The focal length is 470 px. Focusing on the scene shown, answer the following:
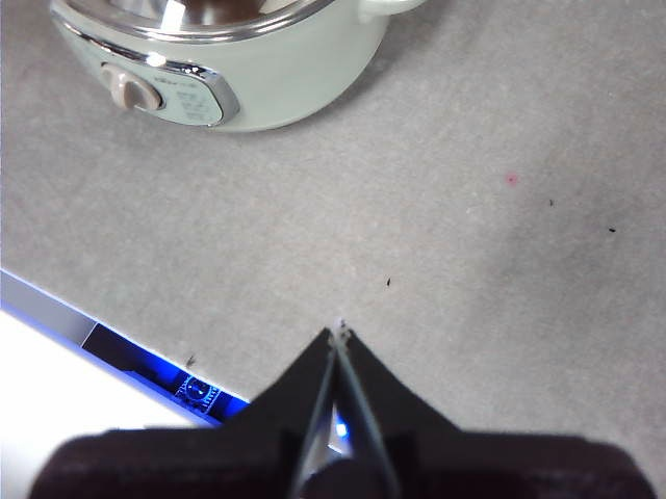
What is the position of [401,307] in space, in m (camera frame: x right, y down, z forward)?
(0.047, 0.047, 0.369)

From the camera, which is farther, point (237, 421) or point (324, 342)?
point (324, 342)

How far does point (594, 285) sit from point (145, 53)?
0.361 meters

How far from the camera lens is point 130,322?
1.180 ft

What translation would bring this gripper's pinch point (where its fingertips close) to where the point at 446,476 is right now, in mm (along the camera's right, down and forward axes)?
(12, 0, -81)

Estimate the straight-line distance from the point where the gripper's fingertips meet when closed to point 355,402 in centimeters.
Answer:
3.9

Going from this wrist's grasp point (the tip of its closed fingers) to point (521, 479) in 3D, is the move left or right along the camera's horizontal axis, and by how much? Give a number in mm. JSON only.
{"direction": "right", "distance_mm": 21}

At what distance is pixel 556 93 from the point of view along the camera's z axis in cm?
40.5

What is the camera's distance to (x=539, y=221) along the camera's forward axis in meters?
0.385

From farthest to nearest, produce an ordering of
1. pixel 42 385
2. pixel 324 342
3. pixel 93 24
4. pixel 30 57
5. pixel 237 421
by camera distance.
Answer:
pixel 30 57 > pixel 42 385 > pixel 93 24 > pixel 324 342 > pixel 237 421

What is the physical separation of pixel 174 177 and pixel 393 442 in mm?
354

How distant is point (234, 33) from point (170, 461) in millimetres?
249

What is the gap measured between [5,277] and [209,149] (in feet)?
0.605

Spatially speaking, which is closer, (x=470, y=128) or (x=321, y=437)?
(x=321, y=437)

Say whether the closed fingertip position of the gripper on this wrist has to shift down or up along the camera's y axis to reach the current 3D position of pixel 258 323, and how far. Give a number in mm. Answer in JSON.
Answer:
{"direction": "down", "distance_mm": 33}

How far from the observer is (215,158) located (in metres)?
0.386

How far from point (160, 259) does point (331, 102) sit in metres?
0.182

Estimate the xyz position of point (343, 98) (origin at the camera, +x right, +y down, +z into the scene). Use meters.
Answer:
(0.002, -0.128, 0.399)

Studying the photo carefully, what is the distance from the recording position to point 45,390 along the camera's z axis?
35.0 cm

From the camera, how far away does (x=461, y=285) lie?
1.225ft

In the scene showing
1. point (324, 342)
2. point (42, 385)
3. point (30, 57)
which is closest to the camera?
point (324, 342)

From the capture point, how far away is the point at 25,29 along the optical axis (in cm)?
39.9

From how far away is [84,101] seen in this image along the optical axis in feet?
1.279

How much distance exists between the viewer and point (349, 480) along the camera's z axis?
0.086 metres

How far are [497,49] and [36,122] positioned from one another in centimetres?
39.3

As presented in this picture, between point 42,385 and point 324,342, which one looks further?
point 42,385

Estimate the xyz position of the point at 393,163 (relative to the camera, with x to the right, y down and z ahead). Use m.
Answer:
(0.044, -0.070, 0.390)
